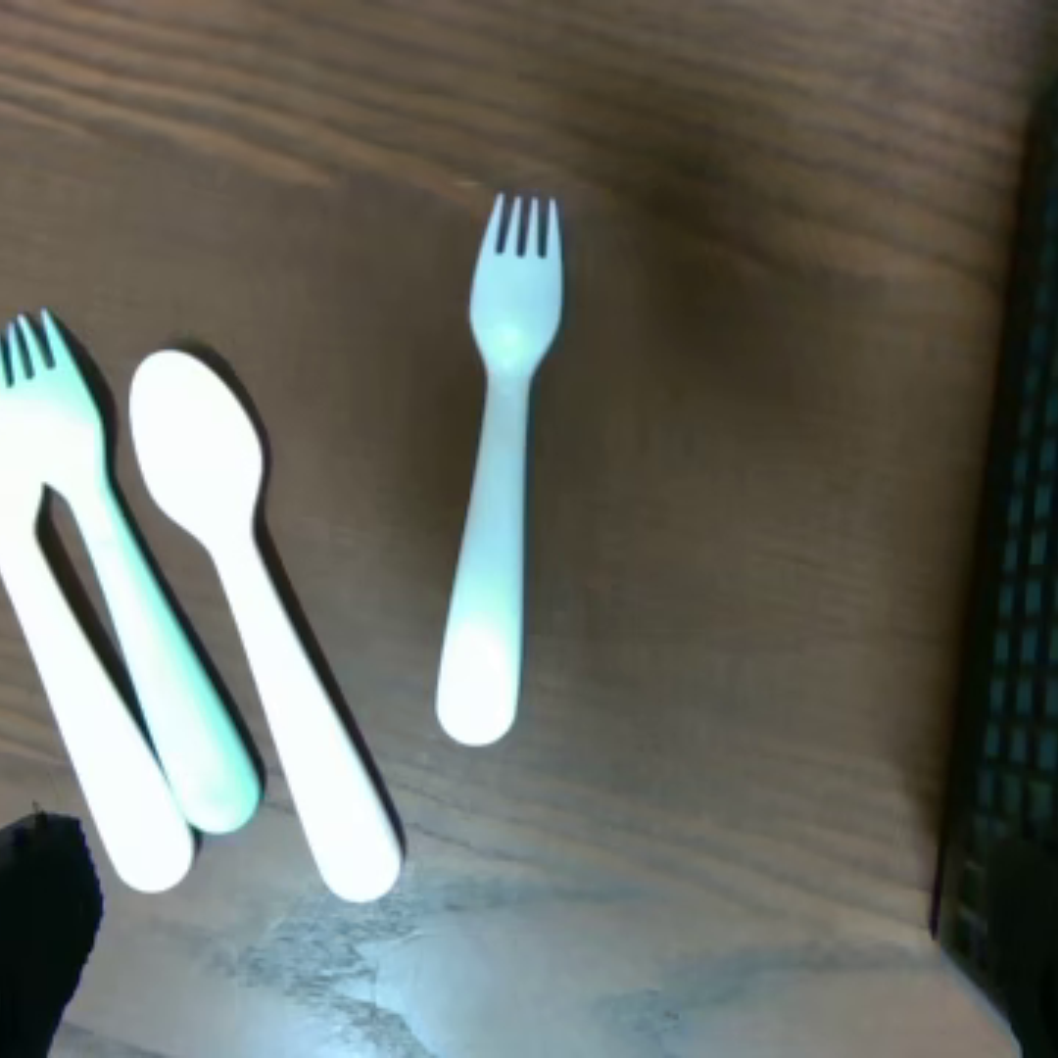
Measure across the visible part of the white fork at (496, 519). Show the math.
True size ~ 16.0 cm
Edges: (477, 745), (525, 201)
Size in the image = sqrt((525 - 477)**2 + (745 - 201)**2) = 546 px
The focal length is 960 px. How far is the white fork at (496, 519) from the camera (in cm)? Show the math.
Distance from the camera = focal length * true size / size in the image = 960 * 16.0 / 546 = 28.1 cm
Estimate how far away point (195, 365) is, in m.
0.268
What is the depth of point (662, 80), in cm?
29.4
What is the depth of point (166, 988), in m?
0.256
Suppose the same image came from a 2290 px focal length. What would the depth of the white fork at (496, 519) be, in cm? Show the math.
Distance from the camera = focal length * true size / size in the image = 2290 * 16.0 / 546 = 67.1 cm
